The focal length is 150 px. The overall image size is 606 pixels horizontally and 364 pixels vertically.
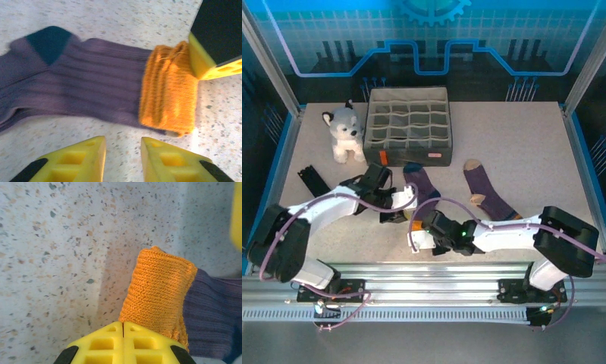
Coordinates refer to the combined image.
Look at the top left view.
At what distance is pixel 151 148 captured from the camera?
73 mm

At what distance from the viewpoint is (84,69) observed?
0.153 metres

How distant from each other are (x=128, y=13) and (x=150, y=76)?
8.8 centimetres

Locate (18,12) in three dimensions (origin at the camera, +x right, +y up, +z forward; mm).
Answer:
(-126, 95, 178)

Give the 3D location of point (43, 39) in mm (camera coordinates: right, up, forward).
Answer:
(-86, 56, 162)

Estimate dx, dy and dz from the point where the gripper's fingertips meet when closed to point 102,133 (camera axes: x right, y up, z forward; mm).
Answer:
(-20, -9, 54)

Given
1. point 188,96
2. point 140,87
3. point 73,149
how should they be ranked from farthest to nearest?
point 140,87 → point 188,96 → point 73,149

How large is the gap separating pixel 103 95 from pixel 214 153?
0.393ft

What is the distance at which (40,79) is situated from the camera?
0.498ft

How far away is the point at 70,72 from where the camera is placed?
15.3cm

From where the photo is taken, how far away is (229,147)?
0.138m

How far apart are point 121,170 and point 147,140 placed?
7.7 cm

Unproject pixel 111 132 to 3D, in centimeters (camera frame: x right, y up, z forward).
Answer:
(-1.0, -4.2, 14.7)

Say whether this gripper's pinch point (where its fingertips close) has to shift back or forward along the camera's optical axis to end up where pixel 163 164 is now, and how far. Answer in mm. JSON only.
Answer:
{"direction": "back", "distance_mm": 34}

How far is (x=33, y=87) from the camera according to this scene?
0.491 feet

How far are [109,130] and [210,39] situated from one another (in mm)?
113

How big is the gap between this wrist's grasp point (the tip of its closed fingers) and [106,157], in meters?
0.061

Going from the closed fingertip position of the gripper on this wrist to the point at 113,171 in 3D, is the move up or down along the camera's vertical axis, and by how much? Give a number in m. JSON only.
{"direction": "down", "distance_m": 0.043}

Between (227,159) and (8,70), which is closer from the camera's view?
(227,159)

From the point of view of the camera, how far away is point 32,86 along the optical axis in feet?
0.492

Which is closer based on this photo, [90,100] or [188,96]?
[188,96]

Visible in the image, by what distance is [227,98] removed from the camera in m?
0.146

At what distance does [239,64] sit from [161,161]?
0.082 meters

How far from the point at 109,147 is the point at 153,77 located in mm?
80

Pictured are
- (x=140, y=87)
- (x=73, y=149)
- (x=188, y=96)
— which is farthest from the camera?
(x=140, y=87)

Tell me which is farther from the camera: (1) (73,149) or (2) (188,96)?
(2) (188,96)

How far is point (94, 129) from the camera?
0.148 m
